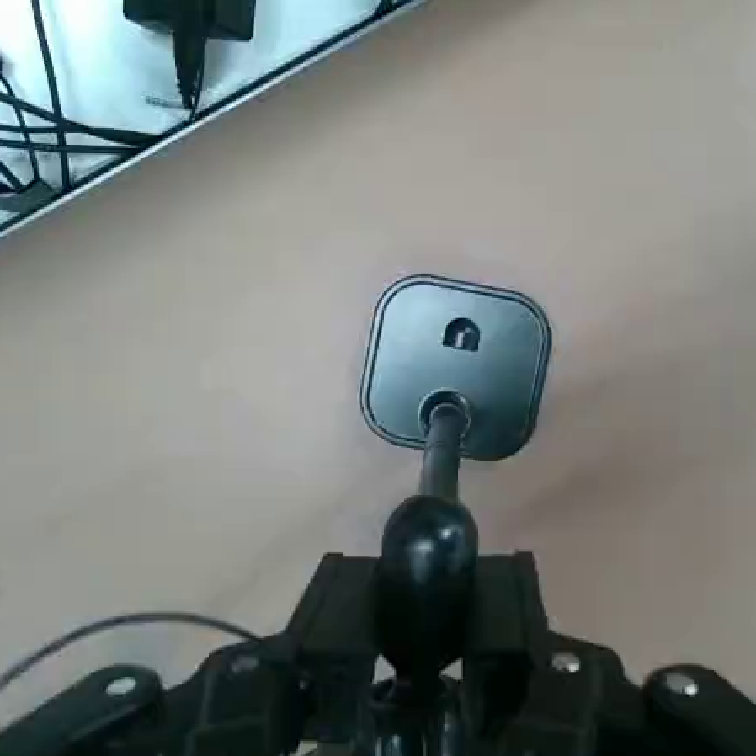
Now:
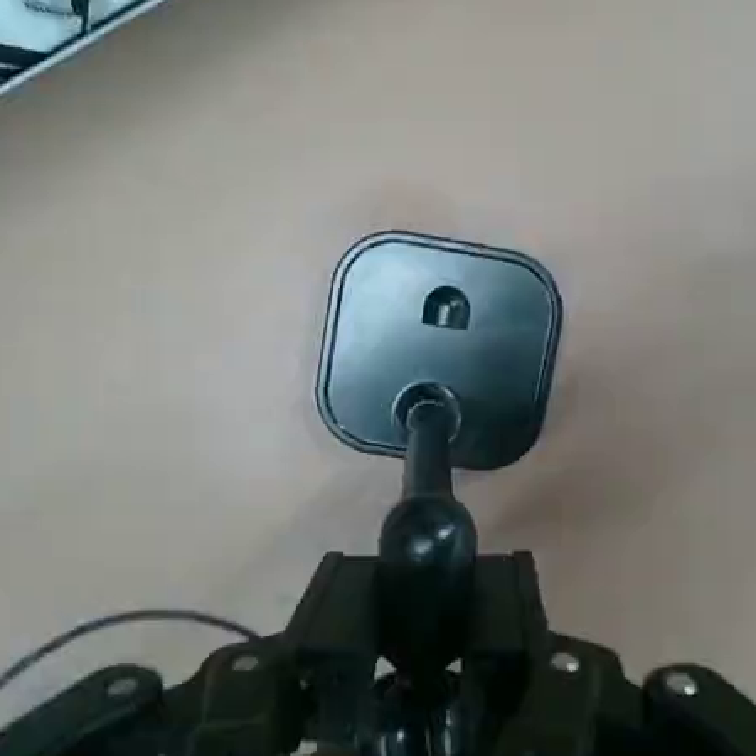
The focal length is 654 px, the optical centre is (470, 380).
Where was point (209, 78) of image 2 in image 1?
[283, 156]
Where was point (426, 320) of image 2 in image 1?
[446, 343]
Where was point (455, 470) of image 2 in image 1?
[464, 463]
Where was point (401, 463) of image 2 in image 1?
[422, 456]
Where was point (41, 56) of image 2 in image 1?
[158, 138]
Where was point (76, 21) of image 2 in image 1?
[186, 111]
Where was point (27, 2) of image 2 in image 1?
[148, 99]
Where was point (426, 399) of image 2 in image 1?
[445, 403]
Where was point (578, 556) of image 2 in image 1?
[563, 531]
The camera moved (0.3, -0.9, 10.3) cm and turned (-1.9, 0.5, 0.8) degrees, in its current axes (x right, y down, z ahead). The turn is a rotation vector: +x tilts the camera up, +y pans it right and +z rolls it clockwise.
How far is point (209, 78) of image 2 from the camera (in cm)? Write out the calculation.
Match in image 1: (283, 156)
Lens distortion: small
With the camera's turn undone = (283, 156) rotated by (1.9, -0.5, -0.8) degrees = (271, 134)
Parallax in x = 271 - 209 = 62 px
Pixels from centre = 271 - 470 = -199 px
Depth = (focal length * move right - pixels from centre * move ahead) / parallax = (654 * 0.3 - (-199) * 10.3) / 62 = (196.2 - (-2049.7)) / 62 = 2245.9 / 62 = 36.2 cm
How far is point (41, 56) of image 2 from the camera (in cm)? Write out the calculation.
Match in image 1: (158, 138)
Lens distortion: small
With the camera's turn undone = (158, 138) rotated by (1.9, -0.5, -0.8) degrees = (143, 116)
Parallax in x = 143 - 41 = 102 px
Pixels from centre = 143 - 470 = -327 px
Depth = (focal length * move right - pixels from centre * move ahead) / parallax = (654 * 0.3 - (-327) * 10.3) / 102 = (196.2 - (-3368.1)) / 102 = 3564.3 / 102 = 34.9 cm
